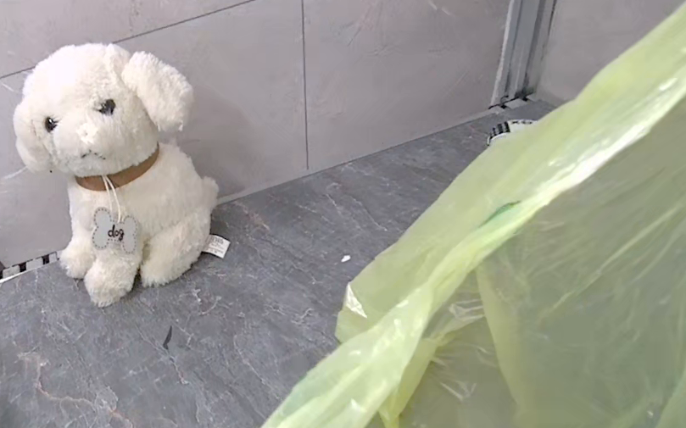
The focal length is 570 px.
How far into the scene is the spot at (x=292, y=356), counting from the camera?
19.2 in
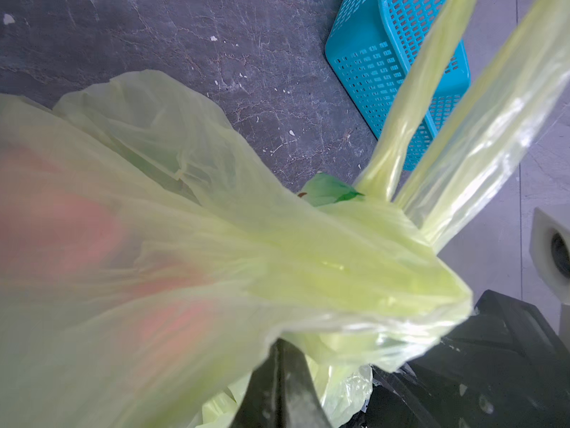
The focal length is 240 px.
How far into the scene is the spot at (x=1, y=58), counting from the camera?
5.2 in
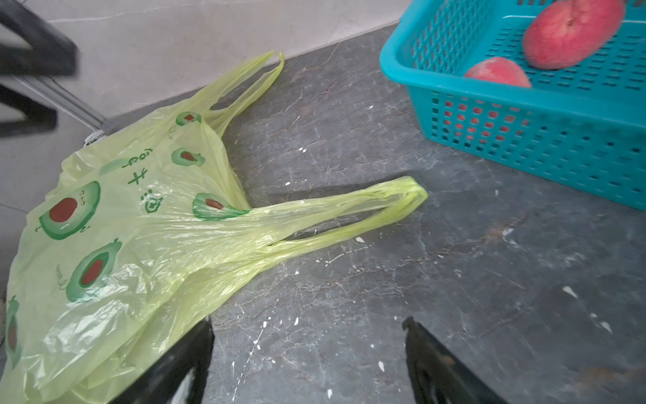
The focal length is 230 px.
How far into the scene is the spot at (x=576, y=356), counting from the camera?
6.2 in
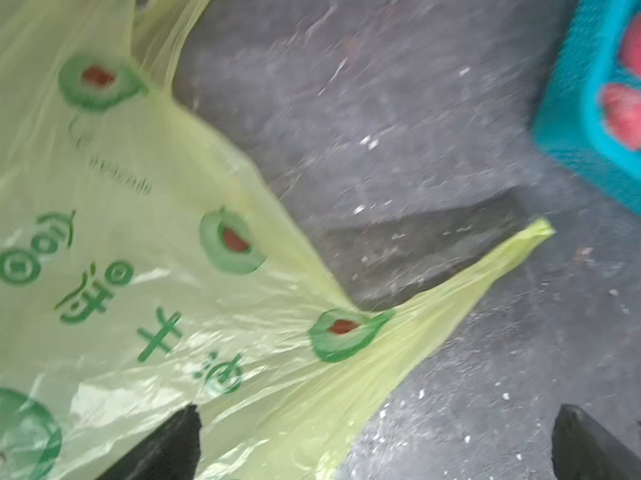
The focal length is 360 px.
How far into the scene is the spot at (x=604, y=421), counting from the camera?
13.0 in
